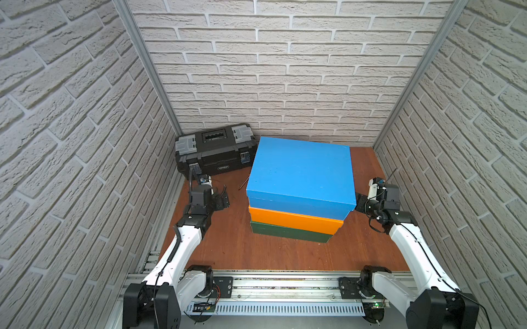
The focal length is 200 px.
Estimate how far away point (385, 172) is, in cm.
117.6
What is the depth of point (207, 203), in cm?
65.7
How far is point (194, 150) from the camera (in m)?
0.969
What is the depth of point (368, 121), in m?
1.129
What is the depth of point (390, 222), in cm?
56.6
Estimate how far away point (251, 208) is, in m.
0.714
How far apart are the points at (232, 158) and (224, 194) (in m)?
0.269
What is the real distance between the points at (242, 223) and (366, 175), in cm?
71.8
